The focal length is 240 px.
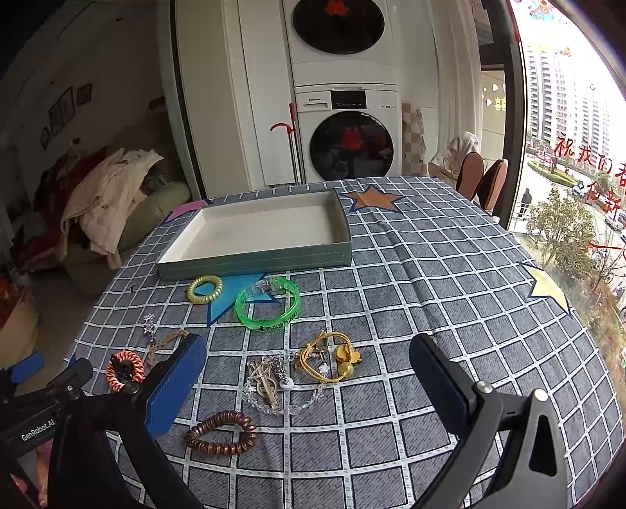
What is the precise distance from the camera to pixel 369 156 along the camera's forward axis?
1.271 meters

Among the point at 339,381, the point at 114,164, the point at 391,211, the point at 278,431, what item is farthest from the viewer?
the point at 114,164

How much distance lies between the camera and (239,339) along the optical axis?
238 mm

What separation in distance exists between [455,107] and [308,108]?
0.809 meters

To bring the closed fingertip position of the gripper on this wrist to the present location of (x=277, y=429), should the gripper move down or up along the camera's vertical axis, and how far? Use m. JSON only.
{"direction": "down", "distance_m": 0.092}

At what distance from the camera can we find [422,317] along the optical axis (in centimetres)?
23.1

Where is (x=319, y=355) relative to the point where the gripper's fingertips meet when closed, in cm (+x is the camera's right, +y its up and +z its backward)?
(1.1, -4.5, -8.3)

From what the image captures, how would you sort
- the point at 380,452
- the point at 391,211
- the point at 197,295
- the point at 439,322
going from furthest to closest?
the point at 391,211
the point at 197,295
the point at 439,322
the point at 380,452

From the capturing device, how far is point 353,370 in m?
0.192

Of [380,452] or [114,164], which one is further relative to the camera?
[114,164]

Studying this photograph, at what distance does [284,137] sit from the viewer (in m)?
1.274

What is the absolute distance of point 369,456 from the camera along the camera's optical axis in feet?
0.437

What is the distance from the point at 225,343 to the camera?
0.769 feet

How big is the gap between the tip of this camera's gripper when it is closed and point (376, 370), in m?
0.103

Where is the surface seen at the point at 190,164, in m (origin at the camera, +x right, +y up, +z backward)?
(-0.618, 0.547, -1.092)

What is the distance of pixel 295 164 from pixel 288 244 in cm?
94.7

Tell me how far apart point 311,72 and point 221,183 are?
2.620 ft

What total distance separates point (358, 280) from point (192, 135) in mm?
1165

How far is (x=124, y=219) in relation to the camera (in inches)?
35.18

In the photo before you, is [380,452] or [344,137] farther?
[344,137]

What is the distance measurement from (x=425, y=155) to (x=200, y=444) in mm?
1654

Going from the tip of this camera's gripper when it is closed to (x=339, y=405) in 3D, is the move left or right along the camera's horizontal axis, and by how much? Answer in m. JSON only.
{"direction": "right", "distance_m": 0.026}

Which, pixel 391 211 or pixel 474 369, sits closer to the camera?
pixel 474 369

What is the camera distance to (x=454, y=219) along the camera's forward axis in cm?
38.9

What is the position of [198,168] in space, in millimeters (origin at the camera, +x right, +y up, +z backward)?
(-570, 526, -1110)

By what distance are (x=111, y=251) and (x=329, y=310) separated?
3.636 ft

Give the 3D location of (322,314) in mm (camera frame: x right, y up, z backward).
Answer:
(17, -51, -256)
